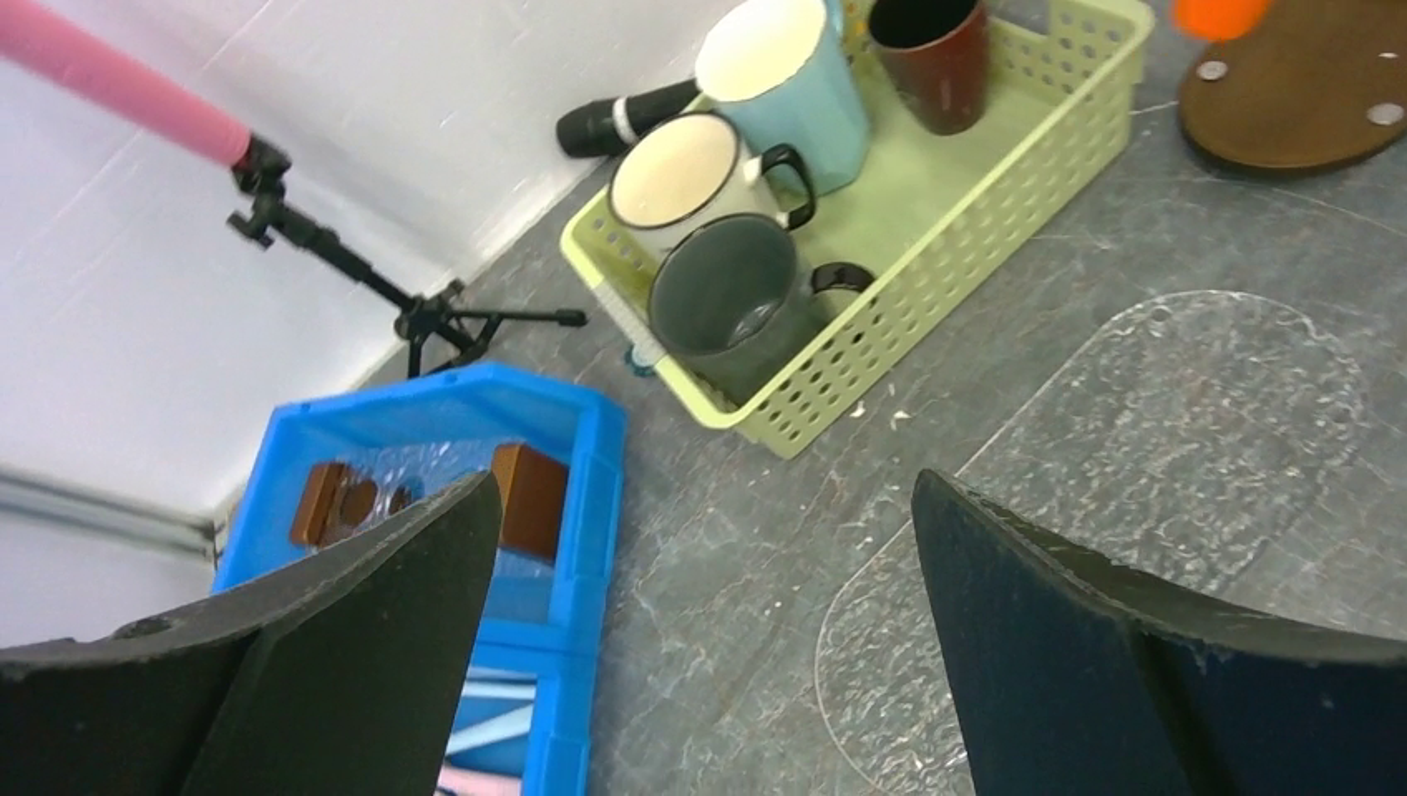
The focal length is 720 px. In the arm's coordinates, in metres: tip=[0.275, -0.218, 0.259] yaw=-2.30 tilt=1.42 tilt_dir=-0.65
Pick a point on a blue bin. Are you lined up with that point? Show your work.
Blue bin: pixel (490, 405)
Where the gripper would land if lowered vertically: (937, 665)
Error right in the image: about -0.222 m
Error up in the image: about 0.152 m
Image right, in the arm's axes = (cos(yaw), sin(yaw)) = (cos(-2.30), sin(-2.30)) = (-0.666, -0.746)
Image up, in the arm's axes = (-sin(yaw), cos(yaw)) = (0.746, -0.666)
Move = error right * image right + error up * image up = -0.222 * (-0.666, -0.746) + 0.152 * (0.746, -0.666) = (0.261, 0.064) m
Target = tip + move = (0.275, -0.218) + (0.261, 0.064) = (0.536, -0.154) m
Distance to move = sqrt(0.261^2 + 0.064^2) = 0.269 m
Lined up (within 0.02 m)? 0.269 >= 0.02, so no
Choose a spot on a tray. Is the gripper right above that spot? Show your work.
Tray: pixel (949, 219)
Where the gripper would land if lowered vertically: (937, 665)
Error right in the image: about 0.052 m
Error up in the image: about 0.185 m
Image right, in the arm's axes = (cos(yaw), sin(yaw)) = (cos(-2.30), sin(-2.30)) = (-0.666, -0.746)
Image up, in the arm's axes = (-sin(yaw), cos(yaw)) = (0.746, -0.666)
Move = error right * image right + error up * image up = 0.052 * (-0.666, -0.746) + 0.185 * (0.746, -0.666) = (0.103, -0.162) m
Target = tip + move = (0.275, -0.218) + (0.103, -0.162) = (0.378, -0.380) m
Distance to move = sqrt(0.103^2 + (-0.162)^2) = 0.192 m
Lined up (within 0.02 m)? 0.192 >= 0.02, so no
